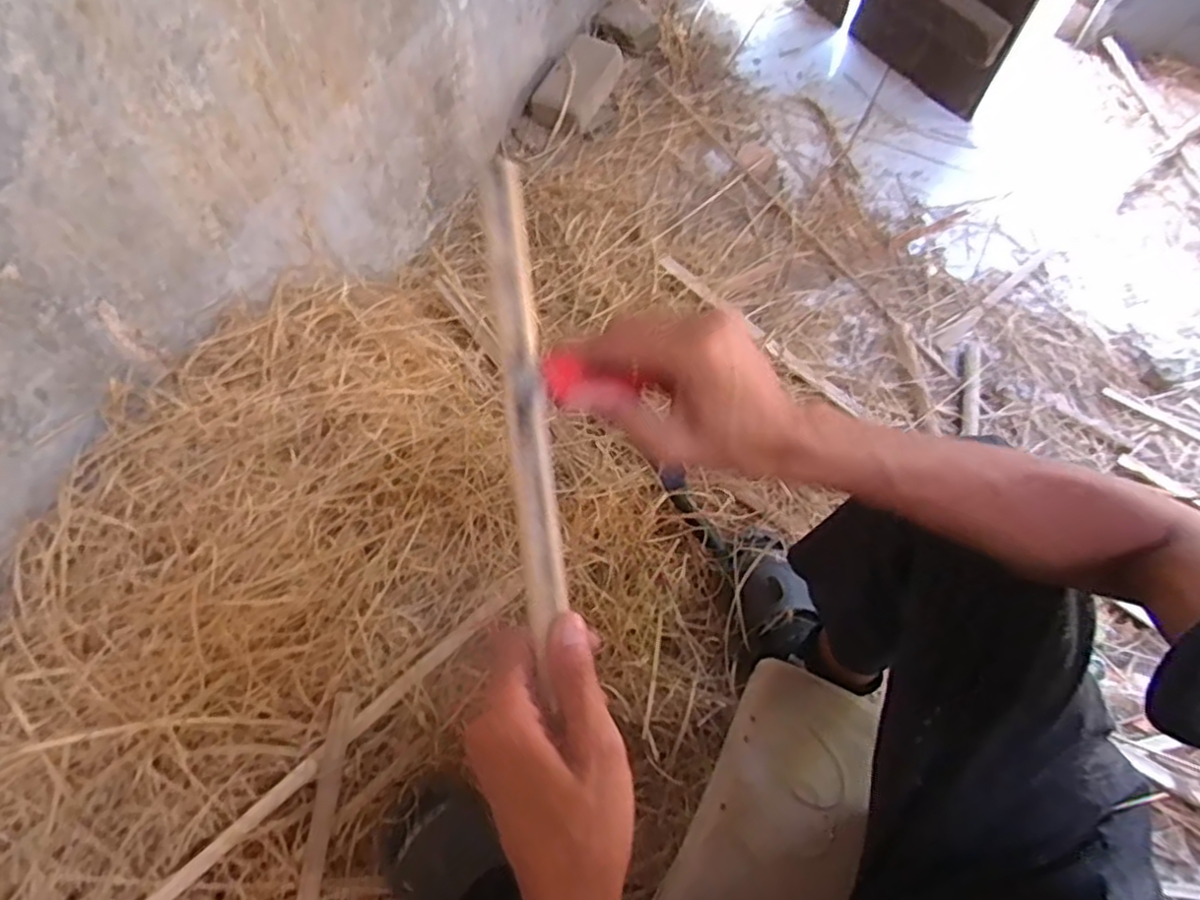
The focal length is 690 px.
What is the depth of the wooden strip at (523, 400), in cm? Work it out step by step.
Opposite edges: (492, 159), (555, 711)
True size ≈ 29.5 cm
Size in pixels = √((555 - 492)² + (711 - 159)²) = 556 px
Distance from the camera = focal length · true size / size in pixels = 690 · 29.5 / 556 = 36.6 cm
